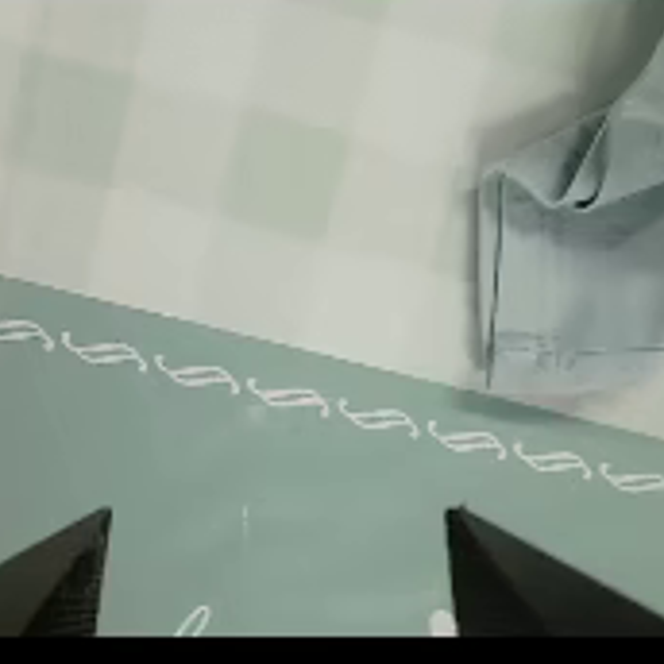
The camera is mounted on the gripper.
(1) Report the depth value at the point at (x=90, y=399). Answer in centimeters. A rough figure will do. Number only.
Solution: 33
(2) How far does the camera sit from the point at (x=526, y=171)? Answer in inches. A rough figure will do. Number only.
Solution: 13
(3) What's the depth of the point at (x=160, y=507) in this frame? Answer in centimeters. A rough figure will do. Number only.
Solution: 34
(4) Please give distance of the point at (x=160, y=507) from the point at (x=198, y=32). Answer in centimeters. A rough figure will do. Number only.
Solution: 18
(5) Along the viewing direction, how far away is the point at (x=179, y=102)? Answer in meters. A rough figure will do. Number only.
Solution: 0.32
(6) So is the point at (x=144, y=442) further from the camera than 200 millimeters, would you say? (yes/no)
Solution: yes
